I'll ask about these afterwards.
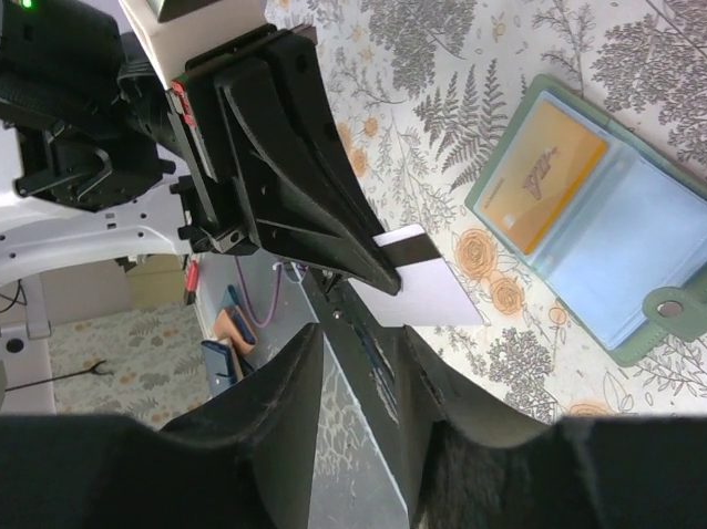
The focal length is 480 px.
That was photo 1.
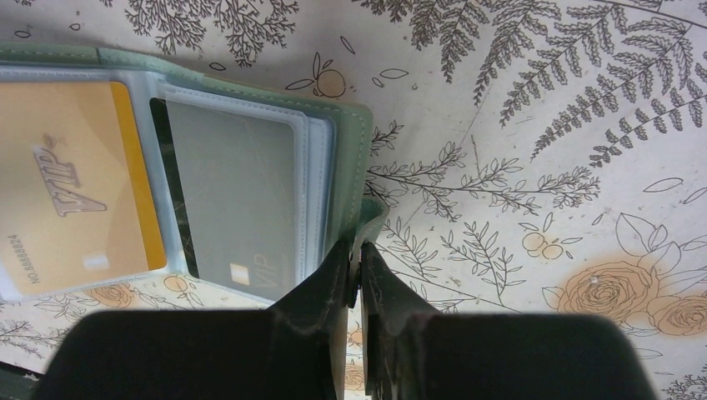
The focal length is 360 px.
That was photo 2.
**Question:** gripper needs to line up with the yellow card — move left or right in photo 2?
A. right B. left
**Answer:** B

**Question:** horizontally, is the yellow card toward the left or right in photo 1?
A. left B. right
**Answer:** B

